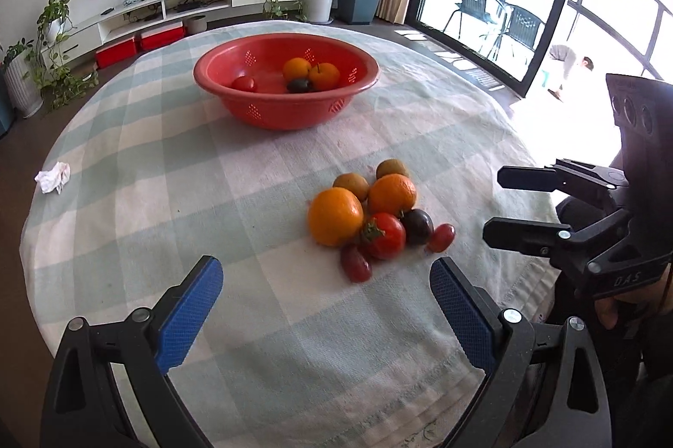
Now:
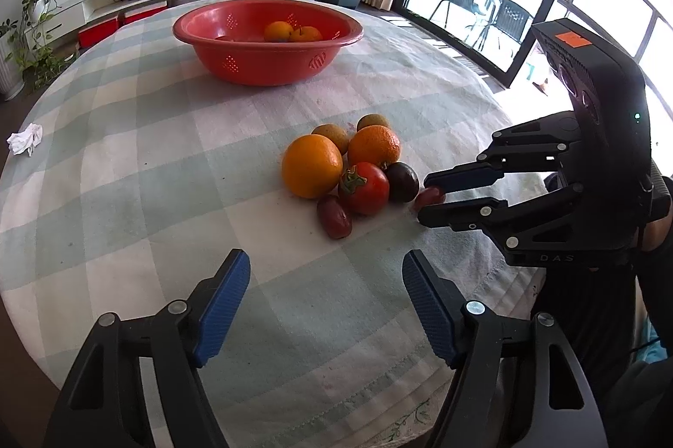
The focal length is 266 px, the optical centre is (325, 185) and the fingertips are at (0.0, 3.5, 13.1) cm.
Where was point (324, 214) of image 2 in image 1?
[347, 260]
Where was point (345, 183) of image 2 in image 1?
[366, 234]
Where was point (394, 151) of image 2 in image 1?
[411, 199]
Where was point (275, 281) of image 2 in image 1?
[303, 321]
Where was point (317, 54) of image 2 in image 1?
[336, 100]
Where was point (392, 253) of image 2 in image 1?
[408, 293]
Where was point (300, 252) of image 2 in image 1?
[326, 294]
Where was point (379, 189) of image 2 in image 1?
[396, 239]
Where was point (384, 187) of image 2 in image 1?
[401, 236]
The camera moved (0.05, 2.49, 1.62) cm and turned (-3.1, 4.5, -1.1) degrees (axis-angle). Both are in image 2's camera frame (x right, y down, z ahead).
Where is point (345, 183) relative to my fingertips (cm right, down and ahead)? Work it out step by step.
In image 1: (366, 234)
Lens distortion: too large to triangulate
Estimated depth ~ 16.1 cm
Right of the camera = (x - centre x) * depth / focal length = (345 - 325) * 16.1 / 266 = 1.2 cm
Down from the camera = (y - centre y) * depth / focal length = (183 - 185) * 16.1 / 266 = -0.1 cm
From the fingertips = (right, down, depth) - fingertips = (1.2, -0.1, 16.1) - (0.0, 3.5, 13.1) = (1.2, -3.6, 3.0) cm
Between the fingers? no
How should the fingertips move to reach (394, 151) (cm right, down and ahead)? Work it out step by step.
In image 1: (411, 199)
Lens distortion: small
Without the rotation = (411, 199) rotated by (3.1, -4.5, 1.1) degrees = (388, 186)
Disparity in y = 186 - 151 = 35 px
Pixels from centre = 186 - 185 = 1 px
Depth = (focal length * move down - pixels from centre * move ahead) / disparity = (266 * 2.49 - 1 * 1.62) / 35 = (662.34 - 1.62) / 35 = 660.72 / 35 = 18.9 cm
Right of the camera ~ 5.1 cm
Down from the camera ~ -2.5 cm
From the fingertips = (right, down, depth) - fingertips = (5.1, -2.5, 18.9) - (0.0, 3.5, 13.1) = (5.1, -6.0, 5.8) cm
Between the fingers? no
